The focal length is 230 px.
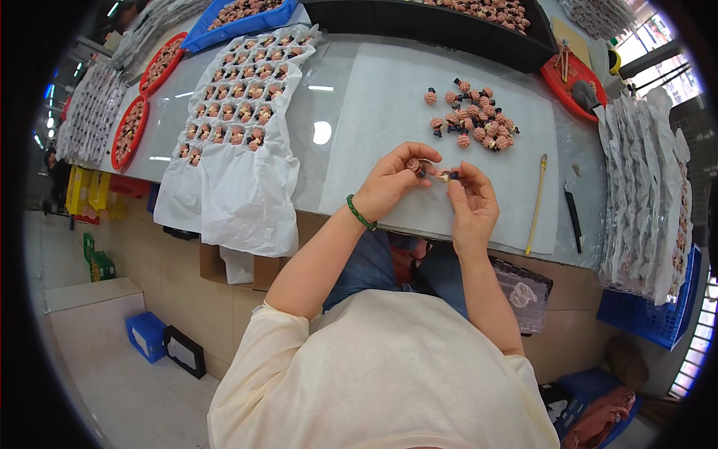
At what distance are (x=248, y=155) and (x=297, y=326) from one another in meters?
0.267

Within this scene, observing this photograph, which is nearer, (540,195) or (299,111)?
(540,195)

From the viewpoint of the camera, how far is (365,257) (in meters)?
0.508

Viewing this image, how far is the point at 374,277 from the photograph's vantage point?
0.495 meters

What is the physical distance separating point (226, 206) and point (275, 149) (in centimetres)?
11.8

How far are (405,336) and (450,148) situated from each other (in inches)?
10.70

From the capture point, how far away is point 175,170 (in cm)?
32.1

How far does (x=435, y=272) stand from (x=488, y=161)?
291 millimetres

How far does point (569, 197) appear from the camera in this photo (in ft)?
1.009

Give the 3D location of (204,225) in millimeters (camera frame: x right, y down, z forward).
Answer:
(-247, 3, 266)

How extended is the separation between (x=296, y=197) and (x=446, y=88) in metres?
0.311

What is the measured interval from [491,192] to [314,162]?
0.853 feet

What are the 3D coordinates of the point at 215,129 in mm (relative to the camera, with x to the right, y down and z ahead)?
(-297, -175, 324)

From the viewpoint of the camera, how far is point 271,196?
0.327 m

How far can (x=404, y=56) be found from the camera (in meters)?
0.337

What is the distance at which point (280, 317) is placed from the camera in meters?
0.258

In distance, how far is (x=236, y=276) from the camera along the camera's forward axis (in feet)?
3.026

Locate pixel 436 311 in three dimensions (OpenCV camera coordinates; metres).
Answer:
(0.090, 0.129, 0.315)

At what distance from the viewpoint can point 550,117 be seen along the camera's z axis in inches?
12.50
